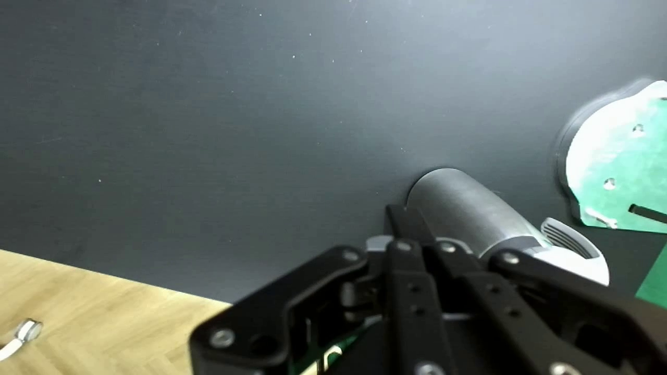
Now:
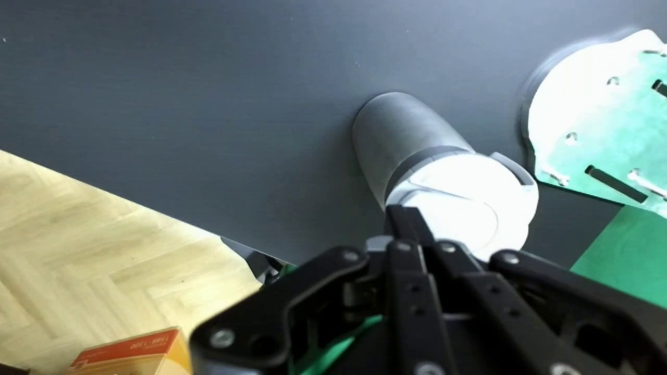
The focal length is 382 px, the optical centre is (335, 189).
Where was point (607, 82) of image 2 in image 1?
[633, 129]
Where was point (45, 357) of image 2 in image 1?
out of view
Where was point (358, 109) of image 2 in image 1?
[409, 187]
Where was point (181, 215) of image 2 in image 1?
hidden
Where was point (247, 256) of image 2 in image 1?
hidden
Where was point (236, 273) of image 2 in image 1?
hidden
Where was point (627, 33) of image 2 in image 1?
[642, 85]
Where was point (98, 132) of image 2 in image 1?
[182, 243]
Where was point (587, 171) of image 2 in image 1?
[630, 209]
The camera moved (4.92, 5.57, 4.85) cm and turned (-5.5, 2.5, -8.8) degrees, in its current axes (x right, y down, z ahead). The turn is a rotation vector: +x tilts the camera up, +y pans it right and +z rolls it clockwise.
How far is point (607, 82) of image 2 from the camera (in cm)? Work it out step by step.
Match in image 1: (633, 129)
Lens distortion: small
Without the rotation = (633, 129) rotated by (5.5, -2.5, 8.8) degrees = (619, 138)
Disparity in y = 138 - 82 = 56 px
Pixels from centre = 138 - 189 = -51 px
Depth = (focal length × move down - pixels from centre × move ahead) / disparity = (382 × 5.57 - (-51) × 4.85) / 56 = (2127.74 - (-247.35)) / 56 = 2375.09 / 56 = 42.4 cm
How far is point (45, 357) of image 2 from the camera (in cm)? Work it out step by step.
Match in image 1: out of view, so can't triangulate
Depth by eye ≈ 154.1 cm
